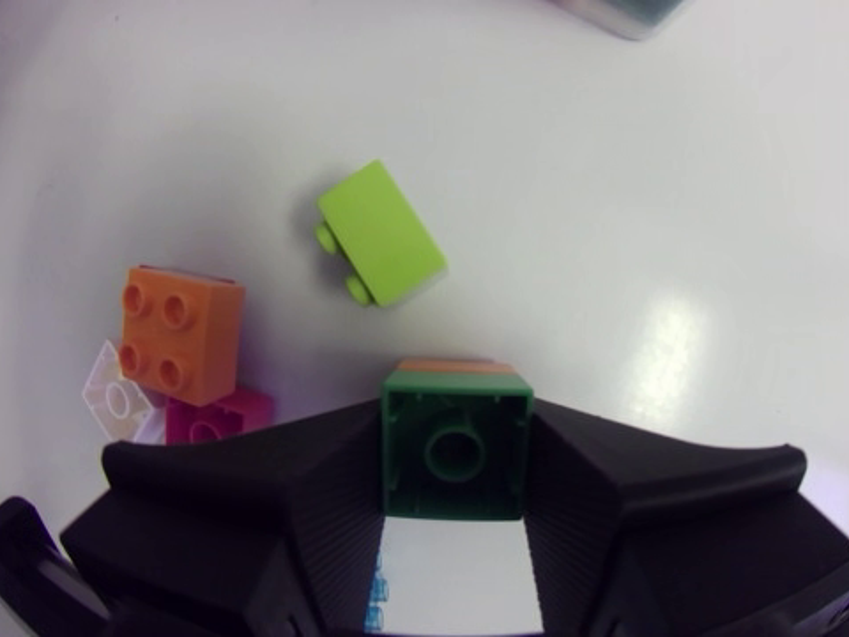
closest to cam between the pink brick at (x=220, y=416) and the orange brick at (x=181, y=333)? The orange brick.
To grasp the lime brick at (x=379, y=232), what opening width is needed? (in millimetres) Around 19 millimetres.
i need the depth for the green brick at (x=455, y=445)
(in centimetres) Around 9.1 centimetres.
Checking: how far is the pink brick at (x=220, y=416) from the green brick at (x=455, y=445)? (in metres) Around 0.074 metres.
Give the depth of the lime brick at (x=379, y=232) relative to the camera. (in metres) Around 0.091 metres.
